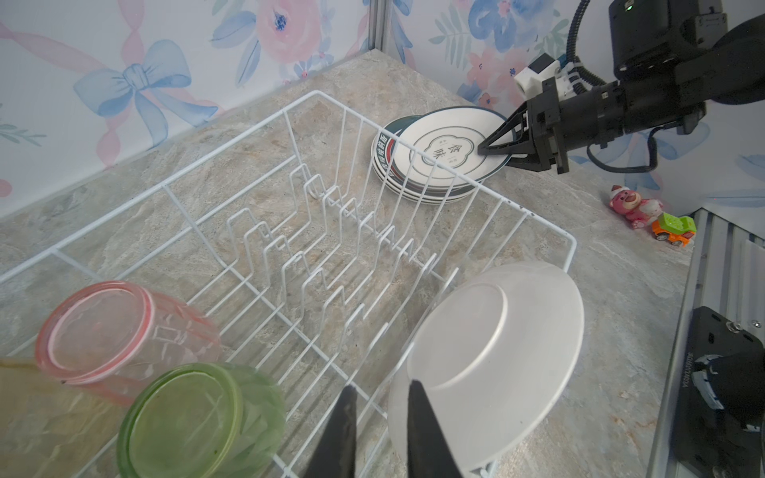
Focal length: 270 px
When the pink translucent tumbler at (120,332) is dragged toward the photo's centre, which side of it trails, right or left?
Left

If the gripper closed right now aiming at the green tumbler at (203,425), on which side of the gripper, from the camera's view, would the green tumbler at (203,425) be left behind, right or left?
Left

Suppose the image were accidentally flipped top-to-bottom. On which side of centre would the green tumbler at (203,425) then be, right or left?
Left

